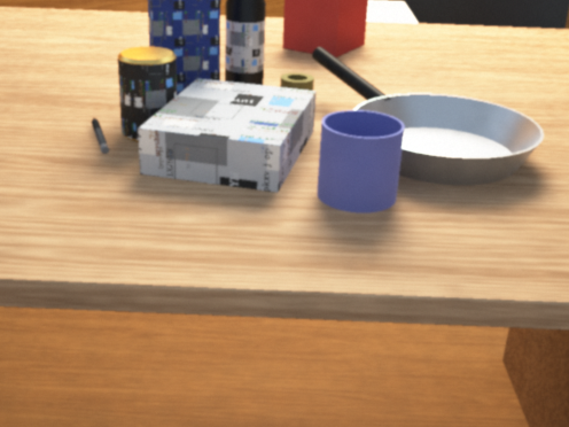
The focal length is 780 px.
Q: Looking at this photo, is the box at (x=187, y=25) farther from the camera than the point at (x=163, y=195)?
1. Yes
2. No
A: 1.
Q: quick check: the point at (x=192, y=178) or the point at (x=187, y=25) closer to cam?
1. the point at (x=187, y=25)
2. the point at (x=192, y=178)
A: 2.
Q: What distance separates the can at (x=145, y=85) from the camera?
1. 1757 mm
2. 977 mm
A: 2.
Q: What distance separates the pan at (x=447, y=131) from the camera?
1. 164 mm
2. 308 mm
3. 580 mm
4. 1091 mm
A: 4.
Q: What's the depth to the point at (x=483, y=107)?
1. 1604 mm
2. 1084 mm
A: 2.
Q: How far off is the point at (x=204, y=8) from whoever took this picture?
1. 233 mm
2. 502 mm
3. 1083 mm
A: 3.
